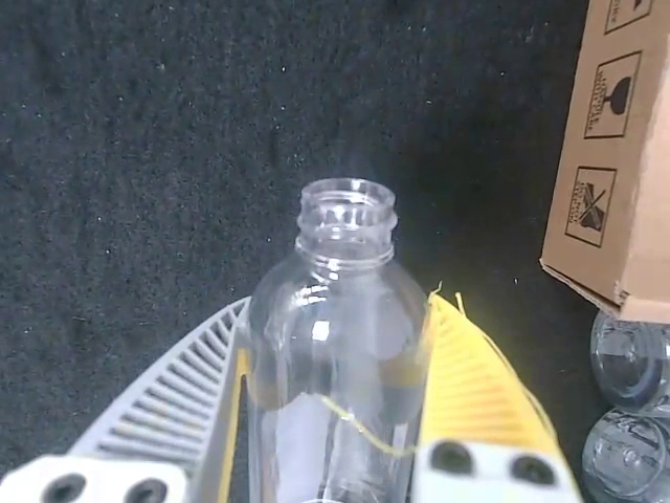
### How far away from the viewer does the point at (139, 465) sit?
The estimated depth of the point at (139, 465) from the camera is 7 cm.

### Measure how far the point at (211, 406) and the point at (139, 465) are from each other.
The real-world distance between the point at (211, 406) and the point at (139, 465) is approximately 2 cm.

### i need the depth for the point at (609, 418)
Seen from the camera, the point at (609, 418) lies at a depth of 18 cm.

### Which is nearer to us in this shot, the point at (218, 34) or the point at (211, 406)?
In this photo, of the point at (218, 34) and the point at (211, 406), the one closer to the camera is the point at (211, 406).

